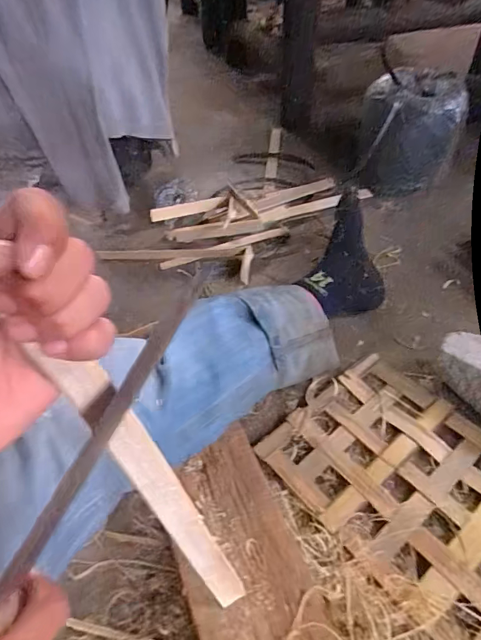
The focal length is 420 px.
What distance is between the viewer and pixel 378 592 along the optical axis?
0.390 meters

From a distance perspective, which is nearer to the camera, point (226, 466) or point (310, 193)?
point (226, 466)

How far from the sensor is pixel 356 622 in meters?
0.370

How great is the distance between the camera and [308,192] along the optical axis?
852mm

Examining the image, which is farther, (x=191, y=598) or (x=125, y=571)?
(x=125, y=571)

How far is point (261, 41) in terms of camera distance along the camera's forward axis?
52.31 inches

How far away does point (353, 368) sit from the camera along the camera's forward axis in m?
0.580

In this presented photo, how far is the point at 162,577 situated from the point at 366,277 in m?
0.463

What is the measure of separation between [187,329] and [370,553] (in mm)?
291

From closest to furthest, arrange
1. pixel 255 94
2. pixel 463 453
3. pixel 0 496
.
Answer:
pixel 0 496 < pixel 463 453 < pixel 255 94

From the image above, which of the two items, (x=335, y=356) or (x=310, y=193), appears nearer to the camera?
(x=335, y=356)

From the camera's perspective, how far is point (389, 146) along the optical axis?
2.582 feet

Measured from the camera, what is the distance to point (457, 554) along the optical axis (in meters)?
0.422

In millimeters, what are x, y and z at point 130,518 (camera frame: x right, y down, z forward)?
(-123, 222, 472)

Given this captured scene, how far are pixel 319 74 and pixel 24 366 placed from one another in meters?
1.410

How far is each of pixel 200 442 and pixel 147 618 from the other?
0.169 meters

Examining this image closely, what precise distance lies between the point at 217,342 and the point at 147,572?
0.812 ft

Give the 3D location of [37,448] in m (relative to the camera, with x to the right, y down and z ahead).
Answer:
(-0.156, 0.099, 0.326)

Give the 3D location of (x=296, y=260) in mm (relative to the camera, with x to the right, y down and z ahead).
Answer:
(98, -105, 748)

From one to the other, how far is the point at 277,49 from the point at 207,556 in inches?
58.35

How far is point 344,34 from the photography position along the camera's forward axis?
1.176 metres

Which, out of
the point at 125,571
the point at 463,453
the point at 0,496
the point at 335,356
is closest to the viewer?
the point at 0,496

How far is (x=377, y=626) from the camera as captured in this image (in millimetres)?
369
